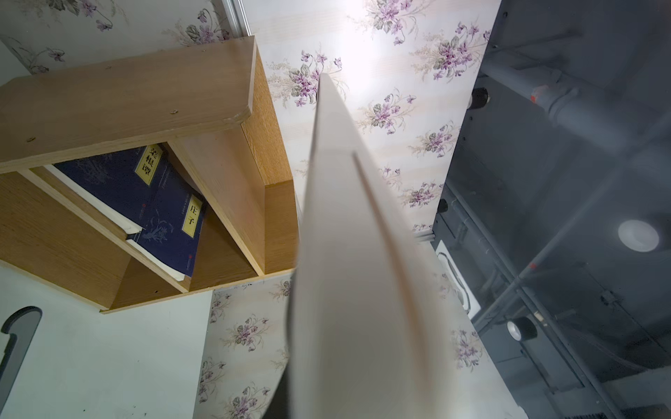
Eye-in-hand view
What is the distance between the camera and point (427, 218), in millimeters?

986 millimetres

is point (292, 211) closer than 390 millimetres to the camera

no

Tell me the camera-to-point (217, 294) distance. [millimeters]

985 millimetres

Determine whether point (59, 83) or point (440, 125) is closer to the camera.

point (59, 83)

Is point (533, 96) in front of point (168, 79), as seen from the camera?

no

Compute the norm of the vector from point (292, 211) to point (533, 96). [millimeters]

1966 millimetres

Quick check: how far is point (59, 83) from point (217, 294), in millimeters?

824 millimetres

